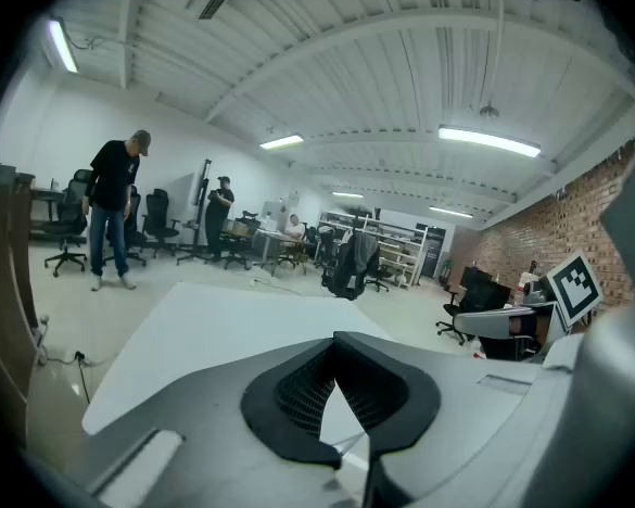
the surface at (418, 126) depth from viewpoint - 1.70 m
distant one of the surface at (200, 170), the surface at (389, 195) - The surface at (389, 195)
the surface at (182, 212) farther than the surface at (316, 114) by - 0.62 m
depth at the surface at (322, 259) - 4.66 m
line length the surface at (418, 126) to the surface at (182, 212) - 4.38 m
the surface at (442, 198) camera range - 3.62 m
